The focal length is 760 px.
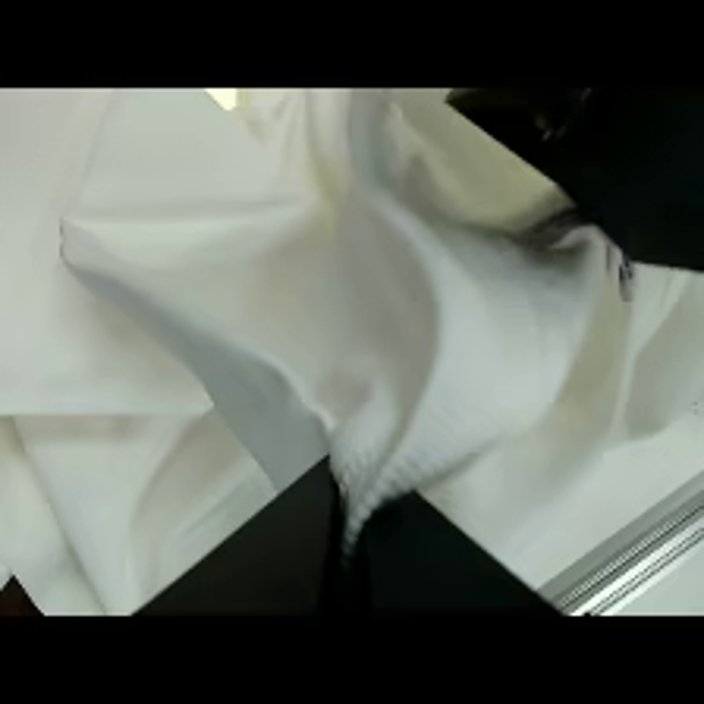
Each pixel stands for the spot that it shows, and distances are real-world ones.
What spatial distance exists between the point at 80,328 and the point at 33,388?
3.3 cm

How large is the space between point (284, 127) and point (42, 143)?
10.6 cm

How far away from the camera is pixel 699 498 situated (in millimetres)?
464

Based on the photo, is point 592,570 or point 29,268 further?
point 592,570

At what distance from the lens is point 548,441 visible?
1.388 feet

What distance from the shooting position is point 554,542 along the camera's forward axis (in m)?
0.444

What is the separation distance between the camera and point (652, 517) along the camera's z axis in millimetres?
459

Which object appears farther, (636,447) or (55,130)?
(636,447)

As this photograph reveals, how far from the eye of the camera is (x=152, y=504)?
1.170 ft

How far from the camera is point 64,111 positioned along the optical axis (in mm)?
326

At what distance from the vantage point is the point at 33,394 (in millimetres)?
314

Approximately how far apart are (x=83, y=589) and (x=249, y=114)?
0.792ft

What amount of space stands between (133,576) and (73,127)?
8.20 inches

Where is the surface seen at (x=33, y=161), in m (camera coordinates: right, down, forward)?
(-0.127, -0.087, 0.325)

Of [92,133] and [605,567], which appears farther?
[605,567]

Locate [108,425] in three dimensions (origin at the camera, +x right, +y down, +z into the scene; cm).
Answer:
(-10.0, 2.8, 34.5)

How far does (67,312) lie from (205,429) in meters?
0.084

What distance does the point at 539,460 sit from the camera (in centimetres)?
42.3

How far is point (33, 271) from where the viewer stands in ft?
1.076

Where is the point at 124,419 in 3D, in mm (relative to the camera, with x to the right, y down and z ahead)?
(-94, 26, 349)

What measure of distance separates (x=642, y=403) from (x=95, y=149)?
0.326m
